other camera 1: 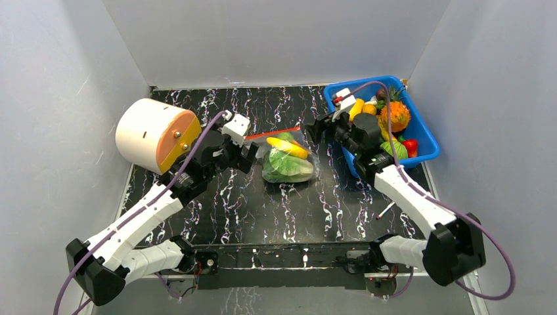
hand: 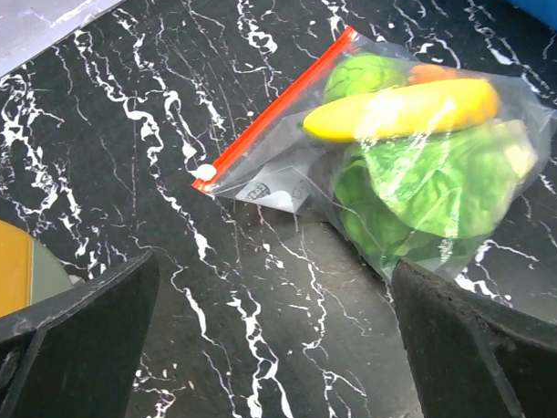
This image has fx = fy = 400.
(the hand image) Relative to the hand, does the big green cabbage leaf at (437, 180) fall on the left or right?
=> right
